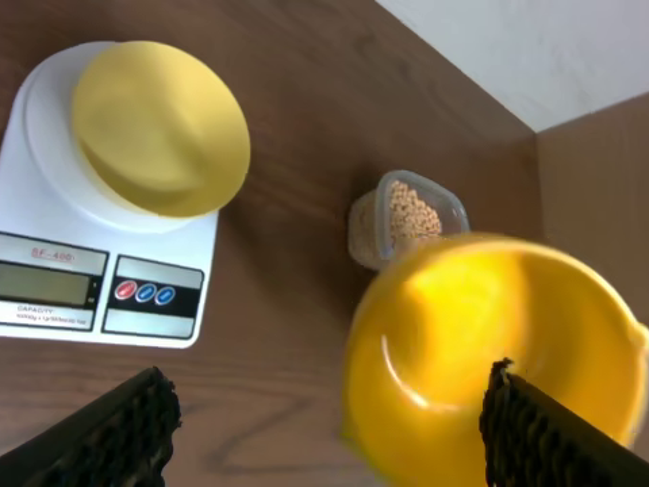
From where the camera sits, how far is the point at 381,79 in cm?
60.1

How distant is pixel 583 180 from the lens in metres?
0.853

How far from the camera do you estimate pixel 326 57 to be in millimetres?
529

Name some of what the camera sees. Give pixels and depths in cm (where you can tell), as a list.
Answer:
- scale [89,230]: 30.2 cm
- clear tub [411,223]

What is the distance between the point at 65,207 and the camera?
0.962ft

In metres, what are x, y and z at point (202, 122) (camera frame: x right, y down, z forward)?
(-0.092, -0.092, 0.334)

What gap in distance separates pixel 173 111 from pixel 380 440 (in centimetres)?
29.7

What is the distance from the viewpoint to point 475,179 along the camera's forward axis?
2.418ft

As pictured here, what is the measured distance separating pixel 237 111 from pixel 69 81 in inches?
4.32

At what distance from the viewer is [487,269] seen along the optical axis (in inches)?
3.99

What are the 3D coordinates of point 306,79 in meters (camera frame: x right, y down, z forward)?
(-0.020, -0.187, 0.500)

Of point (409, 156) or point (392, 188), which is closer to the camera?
point (392, 188)

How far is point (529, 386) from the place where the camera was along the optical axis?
8.5cm

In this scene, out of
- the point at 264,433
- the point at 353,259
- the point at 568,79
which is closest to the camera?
the point at 264,433

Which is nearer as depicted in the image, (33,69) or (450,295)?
(450,295)

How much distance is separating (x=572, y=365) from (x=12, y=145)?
32.5 centimetres

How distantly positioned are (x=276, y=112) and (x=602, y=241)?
681 millimetres

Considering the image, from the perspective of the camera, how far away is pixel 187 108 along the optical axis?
0.330 m
